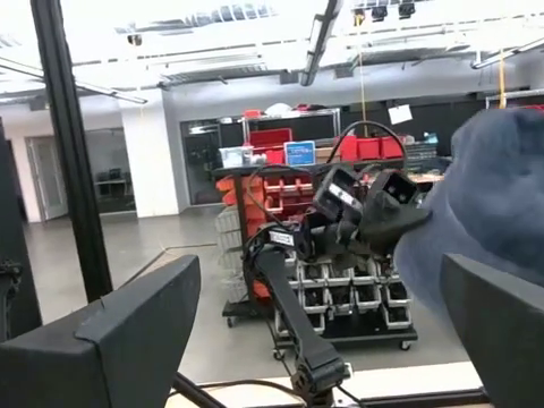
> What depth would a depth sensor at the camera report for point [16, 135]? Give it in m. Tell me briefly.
Roughly 5.20 meters.
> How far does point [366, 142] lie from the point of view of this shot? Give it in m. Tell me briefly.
Point [366, 142] sits about 2.17 meters away.
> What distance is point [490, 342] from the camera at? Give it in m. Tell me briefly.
Maybe 0.08 meters.
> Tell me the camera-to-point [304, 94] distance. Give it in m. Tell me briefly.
Approximately 5.40 meters.
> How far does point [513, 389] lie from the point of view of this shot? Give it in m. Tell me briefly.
0.07 meters, roughly.
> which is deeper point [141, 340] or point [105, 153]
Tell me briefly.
Point [105, 153], by depth.
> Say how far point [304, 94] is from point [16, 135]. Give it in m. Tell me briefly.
They're about 4.15 meters apart.
